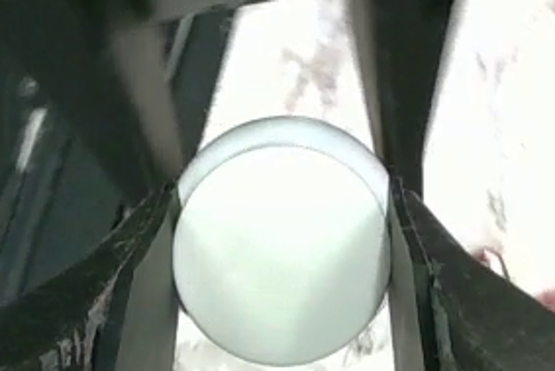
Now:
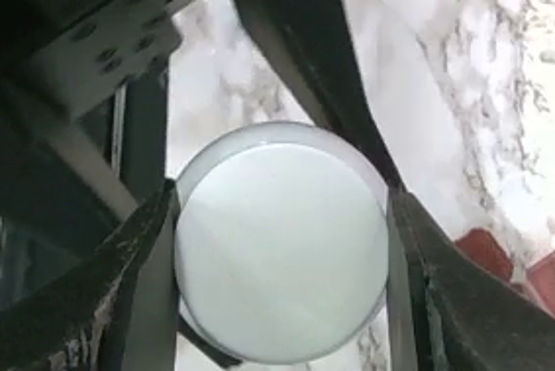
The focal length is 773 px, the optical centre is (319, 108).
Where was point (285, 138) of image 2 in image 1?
moved
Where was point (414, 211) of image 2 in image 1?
on the gripper
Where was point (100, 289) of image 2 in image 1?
on the gripper
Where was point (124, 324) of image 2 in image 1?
on the gripper
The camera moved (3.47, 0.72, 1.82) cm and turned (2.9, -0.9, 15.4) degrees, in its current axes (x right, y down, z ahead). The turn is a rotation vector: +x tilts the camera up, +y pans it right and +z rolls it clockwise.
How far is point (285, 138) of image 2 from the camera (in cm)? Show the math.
In image 1: it moved, so can't triangulate
Depth: about 13.7 cm
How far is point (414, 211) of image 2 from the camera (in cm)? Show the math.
In image 1: it moves with the camera, so can't triangulate
Depth: about 13.2 cm
